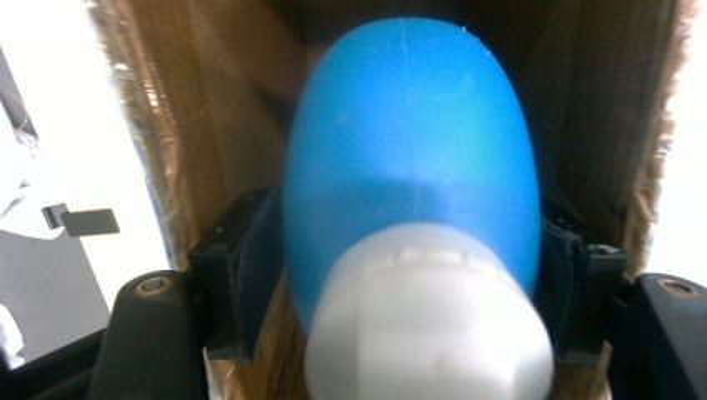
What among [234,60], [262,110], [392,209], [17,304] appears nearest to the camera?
[392,209]

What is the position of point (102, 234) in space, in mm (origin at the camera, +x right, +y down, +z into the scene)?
(-207, 28, 295)

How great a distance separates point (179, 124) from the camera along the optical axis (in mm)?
78

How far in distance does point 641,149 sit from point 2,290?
1616 millimetres

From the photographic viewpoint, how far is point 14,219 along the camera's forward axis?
1.015m

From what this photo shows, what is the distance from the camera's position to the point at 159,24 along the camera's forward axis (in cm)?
7.4

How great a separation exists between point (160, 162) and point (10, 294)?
60.35 inches

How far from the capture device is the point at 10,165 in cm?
95.0

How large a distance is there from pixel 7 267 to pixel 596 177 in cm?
154.0

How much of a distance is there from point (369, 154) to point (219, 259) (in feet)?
0.111

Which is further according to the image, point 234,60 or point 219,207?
point 234,60

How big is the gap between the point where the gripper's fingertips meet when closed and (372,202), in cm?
4.6

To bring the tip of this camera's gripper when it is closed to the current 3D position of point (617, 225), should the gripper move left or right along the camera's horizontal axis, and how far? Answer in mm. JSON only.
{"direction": "right", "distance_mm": 37}

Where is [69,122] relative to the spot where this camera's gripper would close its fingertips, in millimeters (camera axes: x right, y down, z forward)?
(-217, -64, 148)

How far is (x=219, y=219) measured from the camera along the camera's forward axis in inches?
3.14

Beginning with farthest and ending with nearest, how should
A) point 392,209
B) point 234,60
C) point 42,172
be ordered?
point 42,172, point 234,60, point 392,209

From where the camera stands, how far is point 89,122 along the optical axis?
0.260m

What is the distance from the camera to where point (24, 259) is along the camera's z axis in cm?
109.6

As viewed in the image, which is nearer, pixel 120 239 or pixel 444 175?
pixel 444 175

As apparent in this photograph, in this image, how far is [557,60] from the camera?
0.095 meters

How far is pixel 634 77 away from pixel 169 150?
9.1 centimetres

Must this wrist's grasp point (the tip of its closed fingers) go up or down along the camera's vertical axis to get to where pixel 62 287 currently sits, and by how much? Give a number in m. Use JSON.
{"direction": "down", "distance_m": 0.265}

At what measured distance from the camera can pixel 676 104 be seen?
6.0 cm

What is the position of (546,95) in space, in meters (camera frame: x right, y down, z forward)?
(0.055, -0.030, 0.103)

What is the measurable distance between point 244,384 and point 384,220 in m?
0.064

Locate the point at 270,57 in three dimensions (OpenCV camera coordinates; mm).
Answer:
(-34, -58, 147)
